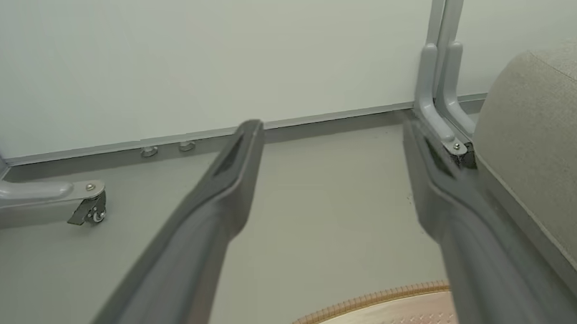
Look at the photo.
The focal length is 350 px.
The distance from the camera to the spot at pixel (263,256) is 65 cm.
The segment joining the spot at pixel (341,209) and the spot at pixel (263,256) has a length of 18 cm.
The camera depth at the spot at pixel (354,222) is 69 cm.
Between the spot at pixel (198,127) and the spot at pixel (393,58), the distance is 47 cm.
The estimated depth of the spot at pixel (198,127) from the camera is 80 cm.
The depth gap between the spot at pixel (421,145) and the farther spot at pixel (393,58) is 68 cm.
